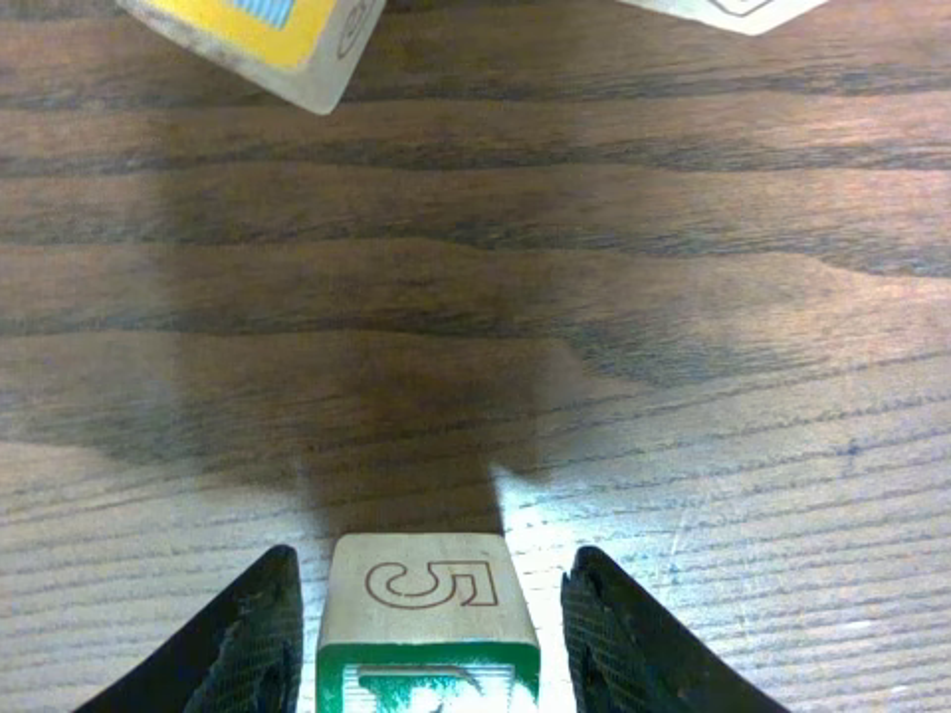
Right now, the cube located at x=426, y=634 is 10 millimetres from the gripper tips.
